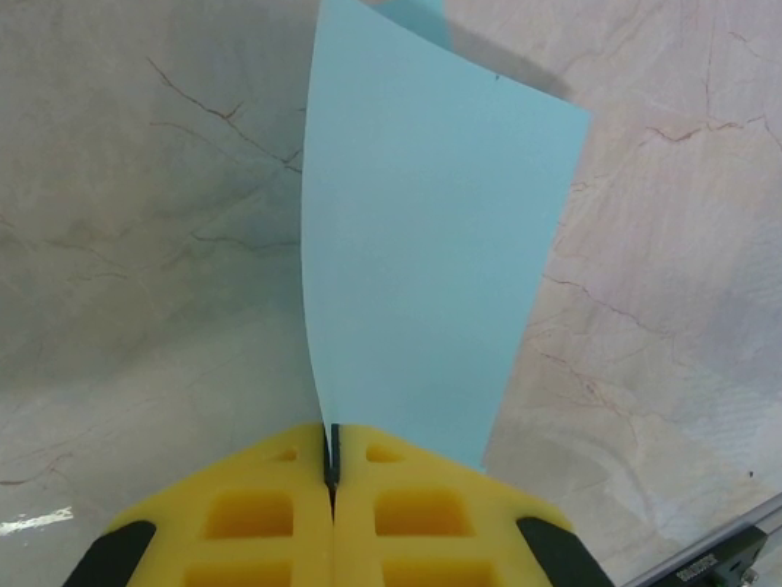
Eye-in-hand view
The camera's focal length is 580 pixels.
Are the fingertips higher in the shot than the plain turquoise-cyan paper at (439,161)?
no
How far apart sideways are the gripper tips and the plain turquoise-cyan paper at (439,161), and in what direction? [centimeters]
2.4 cm right
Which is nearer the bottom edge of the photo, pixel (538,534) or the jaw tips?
pixel (538,534)
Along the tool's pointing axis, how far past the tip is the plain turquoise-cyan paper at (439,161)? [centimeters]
5.2 cm
